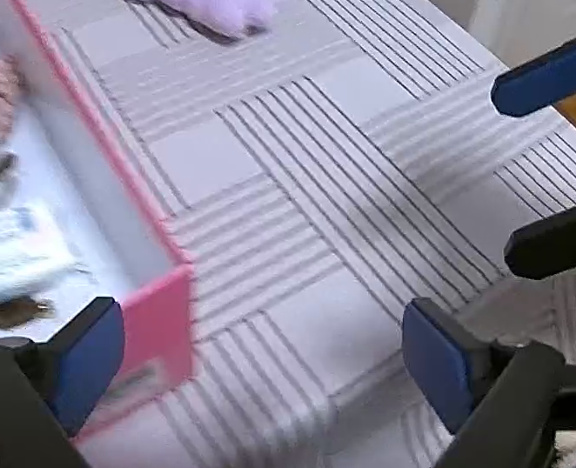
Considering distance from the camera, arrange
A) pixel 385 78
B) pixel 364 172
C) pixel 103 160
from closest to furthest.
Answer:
1. pixel 103 160
2. pixel 364 172
3. pixel 385 78

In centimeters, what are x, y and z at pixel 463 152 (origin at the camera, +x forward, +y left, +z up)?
(40.7, -11.3, 5.1)

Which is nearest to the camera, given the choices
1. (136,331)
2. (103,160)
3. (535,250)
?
(535,250)

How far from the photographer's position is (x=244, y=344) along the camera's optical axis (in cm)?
32.0

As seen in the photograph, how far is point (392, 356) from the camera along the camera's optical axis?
0.324 meters

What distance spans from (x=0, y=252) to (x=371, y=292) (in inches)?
7.51

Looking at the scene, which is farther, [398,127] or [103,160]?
[398,127]

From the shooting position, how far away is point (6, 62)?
370 mm

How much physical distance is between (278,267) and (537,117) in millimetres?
223

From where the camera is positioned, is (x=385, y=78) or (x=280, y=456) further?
(x=385, y=78)

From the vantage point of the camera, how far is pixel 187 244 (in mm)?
351

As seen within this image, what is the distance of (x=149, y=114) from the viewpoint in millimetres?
402

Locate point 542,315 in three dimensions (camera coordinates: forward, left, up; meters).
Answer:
(0.369, -0.153, -0.051)

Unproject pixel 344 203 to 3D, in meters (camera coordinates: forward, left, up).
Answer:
(0.376, -0.032, 0.018)

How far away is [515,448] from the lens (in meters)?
0.072

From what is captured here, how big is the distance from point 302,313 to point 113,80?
207mm

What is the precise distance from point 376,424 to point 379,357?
0.127 ft

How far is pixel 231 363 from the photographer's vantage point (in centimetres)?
31.4

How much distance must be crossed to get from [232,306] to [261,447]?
0.076 meters

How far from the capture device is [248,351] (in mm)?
319

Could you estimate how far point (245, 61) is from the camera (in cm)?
43.8

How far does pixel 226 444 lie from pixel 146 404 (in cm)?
4.2

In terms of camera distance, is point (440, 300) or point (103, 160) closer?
point (103, 160)
